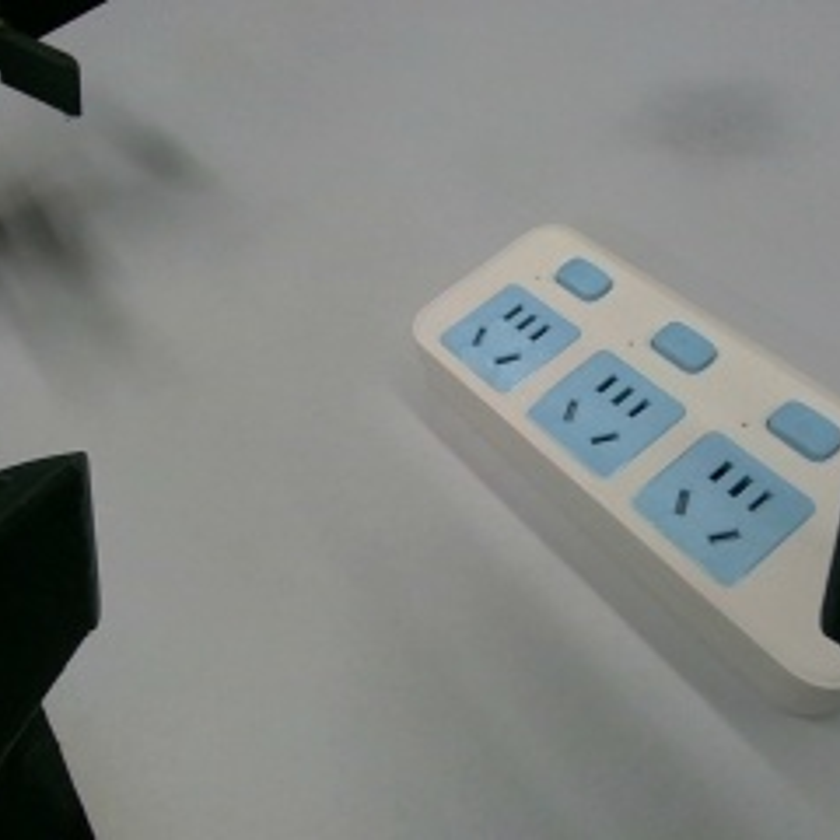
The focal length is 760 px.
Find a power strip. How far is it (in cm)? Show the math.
Location: (687, 446)
Edge pixels: (609, 549), (743, 340)
Apparent span = sqrt((743 - 609)^2 + (549 - 340)^2) = 248 px
True span ≈ 7.4 cm
Distance = focal length * true span / apparent span = 760 * 7.4 / 248 = 22.7 cm
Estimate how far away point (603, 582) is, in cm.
22.6
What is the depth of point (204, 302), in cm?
33.7
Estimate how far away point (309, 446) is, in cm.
28.0
